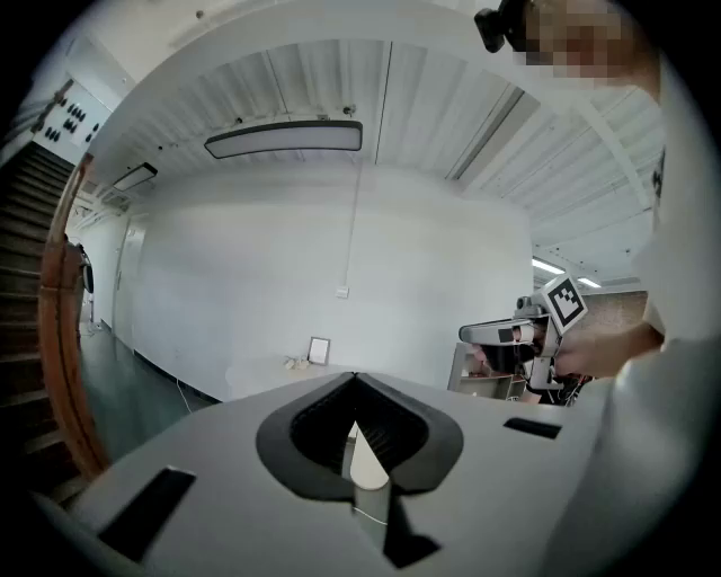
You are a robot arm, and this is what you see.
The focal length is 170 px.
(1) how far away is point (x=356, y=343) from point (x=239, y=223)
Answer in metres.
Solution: My estimate is 1.578 m.
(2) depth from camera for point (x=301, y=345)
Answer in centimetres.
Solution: Around 131.4 cm.
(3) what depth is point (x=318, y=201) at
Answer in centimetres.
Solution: That's 143.2 cm.
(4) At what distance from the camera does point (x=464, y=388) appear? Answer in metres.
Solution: The depth is 1.253 m.
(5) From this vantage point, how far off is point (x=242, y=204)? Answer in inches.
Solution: Point (x=242, y=204) sits about 56.4 in away.
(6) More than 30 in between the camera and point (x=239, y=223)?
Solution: yes
